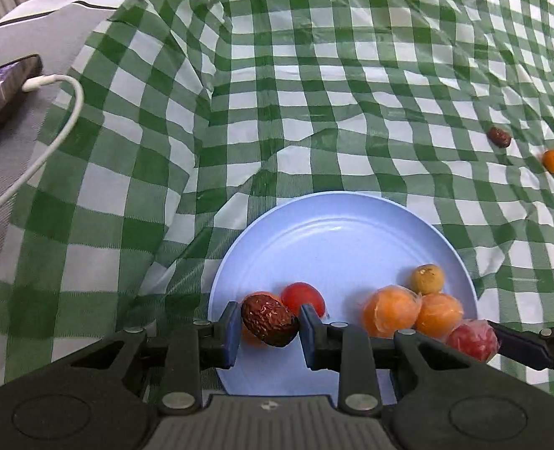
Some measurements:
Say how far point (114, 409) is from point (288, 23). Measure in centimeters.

The distance is about 48.8 centimetres.

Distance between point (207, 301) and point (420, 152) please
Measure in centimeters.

26.7 centimetres

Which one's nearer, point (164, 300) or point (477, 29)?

Point (164, 300), I think.

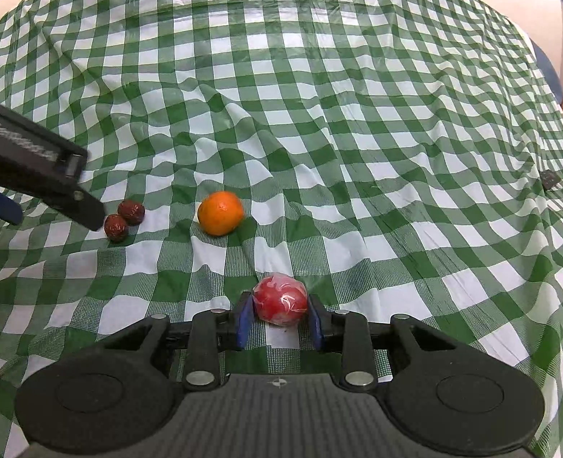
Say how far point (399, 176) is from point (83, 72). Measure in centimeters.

The distance is about 48.7 centimetres.

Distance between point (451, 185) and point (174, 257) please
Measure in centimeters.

30.6 centimetres

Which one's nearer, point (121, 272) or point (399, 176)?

Point (121, 272), I think.

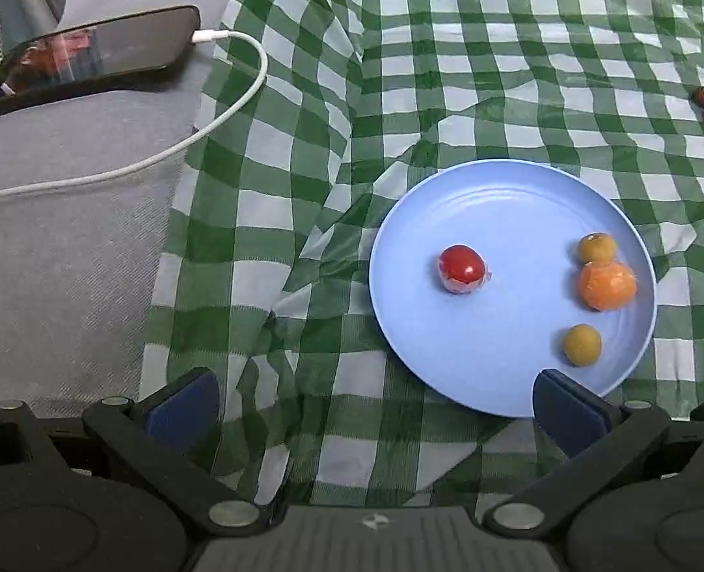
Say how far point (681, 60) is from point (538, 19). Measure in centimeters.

The distance is about 17.8 centimetres.

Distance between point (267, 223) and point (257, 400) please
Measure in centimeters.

9.9 centimetres

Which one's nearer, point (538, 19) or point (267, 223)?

Point (267, 223), I think.

